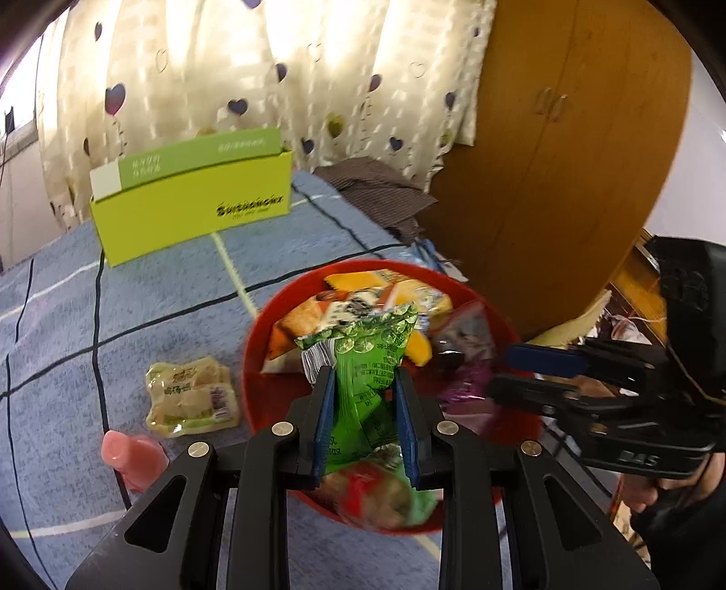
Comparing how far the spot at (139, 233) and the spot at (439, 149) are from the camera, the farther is the spot at (439, 149).
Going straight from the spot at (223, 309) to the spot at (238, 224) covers 0.153 meters.
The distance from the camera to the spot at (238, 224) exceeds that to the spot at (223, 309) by 0.098 meters.
